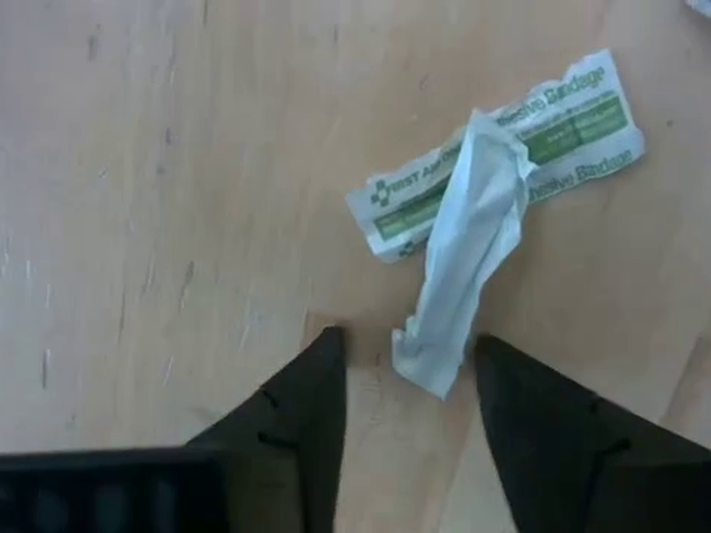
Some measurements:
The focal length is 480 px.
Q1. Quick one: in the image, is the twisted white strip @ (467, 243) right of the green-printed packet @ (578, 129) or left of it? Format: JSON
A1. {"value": "left"}

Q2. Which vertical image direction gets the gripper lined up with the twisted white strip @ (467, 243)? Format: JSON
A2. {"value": "up"}

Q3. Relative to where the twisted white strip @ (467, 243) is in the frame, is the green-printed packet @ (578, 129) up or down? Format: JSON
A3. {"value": "up"}

